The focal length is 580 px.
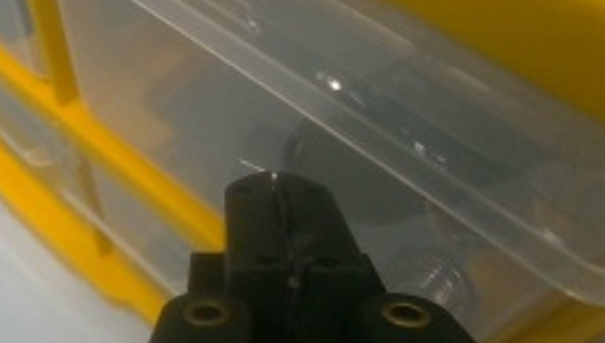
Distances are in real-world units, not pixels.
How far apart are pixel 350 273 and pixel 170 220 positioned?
0.076m

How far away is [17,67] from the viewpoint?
0.160 metres

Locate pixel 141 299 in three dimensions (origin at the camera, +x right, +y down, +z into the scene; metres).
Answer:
(-0.065, 0.051, 0.222)

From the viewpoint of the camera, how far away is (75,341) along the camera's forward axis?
231mm

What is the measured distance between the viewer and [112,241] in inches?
8.63

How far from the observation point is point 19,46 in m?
0.155

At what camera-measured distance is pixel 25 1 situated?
13.6cm

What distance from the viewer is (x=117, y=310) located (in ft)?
0.794

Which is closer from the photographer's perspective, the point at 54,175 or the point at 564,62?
the point at 564,62

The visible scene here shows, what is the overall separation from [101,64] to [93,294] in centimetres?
14.0

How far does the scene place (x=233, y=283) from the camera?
3.27 inches

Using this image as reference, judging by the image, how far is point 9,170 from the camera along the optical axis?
0.796 feet

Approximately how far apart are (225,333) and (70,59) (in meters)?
0.102

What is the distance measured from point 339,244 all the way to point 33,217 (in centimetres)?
18.8

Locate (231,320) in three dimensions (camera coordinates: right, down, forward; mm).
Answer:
(-9, 19, 72)

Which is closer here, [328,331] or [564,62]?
[564,62]
